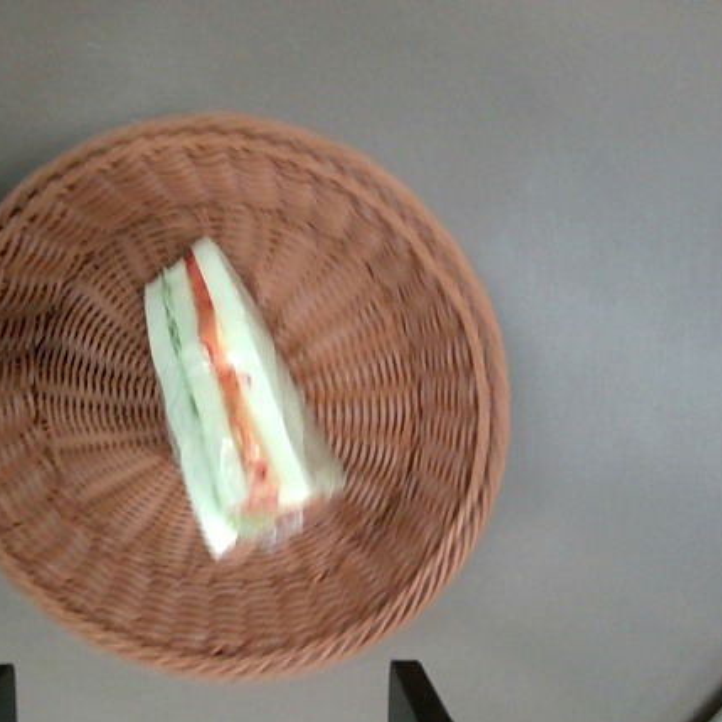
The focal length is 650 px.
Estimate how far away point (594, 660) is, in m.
0.413
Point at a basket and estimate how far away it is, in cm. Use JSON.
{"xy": [54, 504], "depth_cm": 38.3}
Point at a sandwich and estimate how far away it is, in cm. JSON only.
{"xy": [231, 404], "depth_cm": 27.8}
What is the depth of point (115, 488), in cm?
38.7
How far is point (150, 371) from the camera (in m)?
0.358
